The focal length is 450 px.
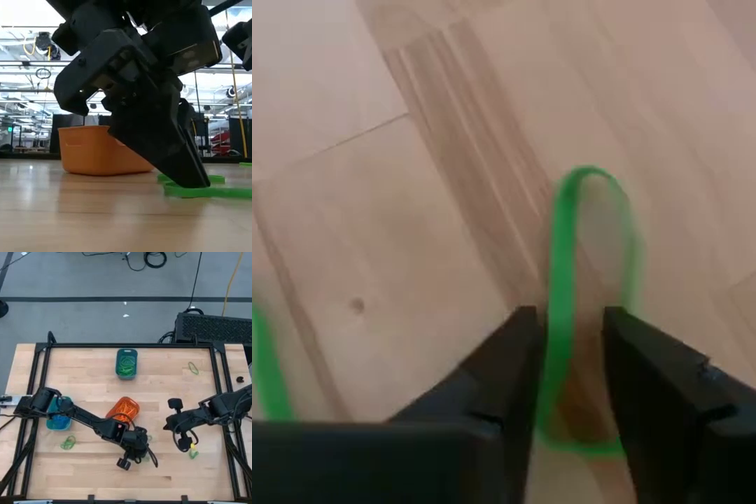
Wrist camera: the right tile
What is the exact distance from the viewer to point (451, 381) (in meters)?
0.07

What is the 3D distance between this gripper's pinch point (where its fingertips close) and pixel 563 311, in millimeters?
6

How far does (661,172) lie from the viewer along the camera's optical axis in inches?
4.60

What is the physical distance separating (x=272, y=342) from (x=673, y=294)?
0.10 m

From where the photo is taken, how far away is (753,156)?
0.12 meters

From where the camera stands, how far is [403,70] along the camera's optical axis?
125mm

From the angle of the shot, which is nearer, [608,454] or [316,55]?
[608,454]

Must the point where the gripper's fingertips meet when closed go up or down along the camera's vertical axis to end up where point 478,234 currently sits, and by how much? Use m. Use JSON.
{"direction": "up", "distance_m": 0.024}

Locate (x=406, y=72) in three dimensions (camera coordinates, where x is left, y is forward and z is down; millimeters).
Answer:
(26, 125, -49)

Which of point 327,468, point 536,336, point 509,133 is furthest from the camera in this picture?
point 509,133

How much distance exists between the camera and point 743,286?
0.359ft

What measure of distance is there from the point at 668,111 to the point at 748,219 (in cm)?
3.6

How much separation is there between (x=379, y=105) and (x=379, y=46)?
0.02 metres

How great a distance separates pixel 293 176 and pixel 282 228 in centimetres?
1.4

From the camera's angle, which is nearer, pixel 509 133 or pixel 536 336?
pixel 536 336

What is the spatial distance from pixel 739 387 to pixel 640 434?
26 millimetres

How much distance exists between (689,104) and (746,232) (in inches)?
1.51

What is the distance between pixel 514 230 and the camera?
114 millimetres

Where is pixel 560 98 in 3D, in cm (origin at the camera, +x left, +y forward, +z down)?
(-1.6, 12.2, -4.1)

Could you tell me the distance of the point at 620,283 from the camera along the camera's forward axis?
0.11 metres

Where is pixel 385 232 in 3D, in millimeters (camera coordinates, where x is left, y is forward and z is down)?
(29, 114, -5)

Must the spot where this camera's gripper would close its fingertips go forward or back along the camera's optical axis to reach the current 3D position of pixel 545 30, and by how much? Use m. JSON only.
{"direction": "forward", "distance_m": 0.019}

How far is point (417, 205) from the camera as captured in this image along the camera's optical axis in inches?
4.57

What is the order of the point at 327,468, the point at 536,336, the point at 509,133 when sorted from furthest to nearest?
the point at 509,133 → the point at 536,336 → the point at 327,468

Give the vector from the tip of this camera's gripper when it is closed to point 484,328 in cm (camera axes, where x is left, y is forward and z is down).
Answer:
(2.1, 0.0, -0.2)

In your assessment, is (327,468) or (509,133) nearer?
(327,468)

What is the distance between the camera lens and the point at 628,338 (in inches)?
3.47
